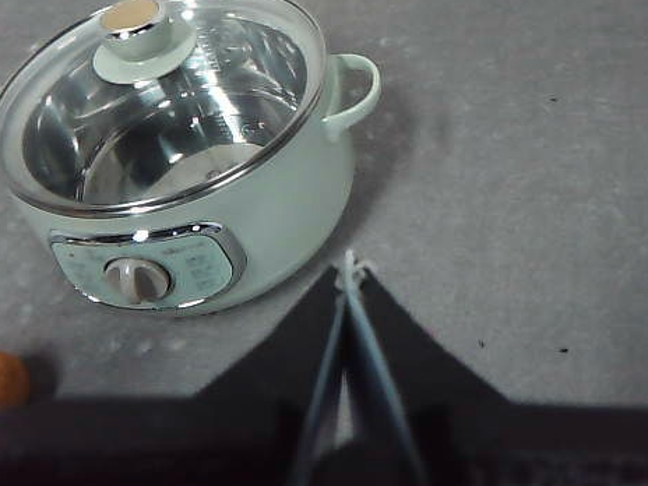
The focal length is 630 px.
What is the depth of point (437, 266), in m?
0.462
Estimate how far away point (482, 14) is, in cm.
66.5
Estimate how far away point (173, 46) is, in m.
0.413
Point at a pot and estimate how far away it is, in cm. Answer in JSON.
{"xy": [175, 208], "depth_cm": 36.5}
